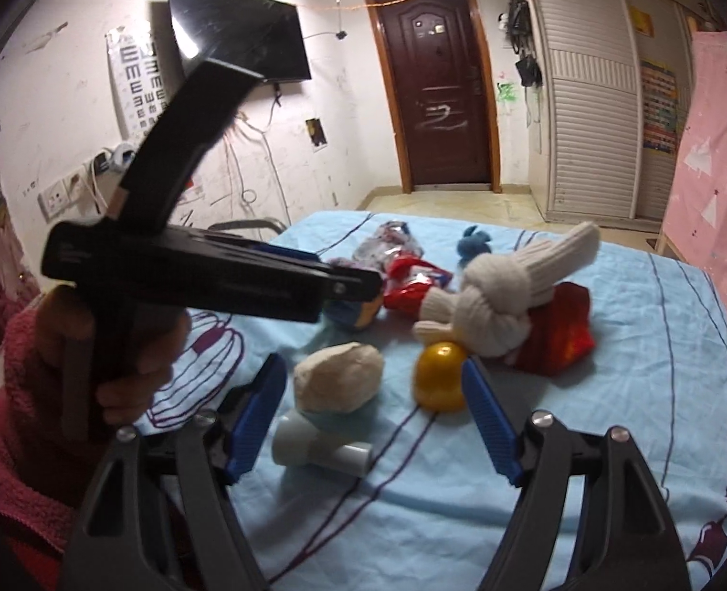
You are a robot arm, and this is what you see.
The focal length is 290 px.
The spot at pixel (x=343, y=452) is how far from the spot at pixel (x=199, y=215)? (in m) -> 1.10
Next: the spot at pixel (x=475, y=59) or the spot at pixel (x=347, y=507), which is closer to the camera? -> spot at pixel (x=347, y=507)
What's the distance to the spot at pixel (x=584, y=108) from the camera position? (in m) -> 1.15
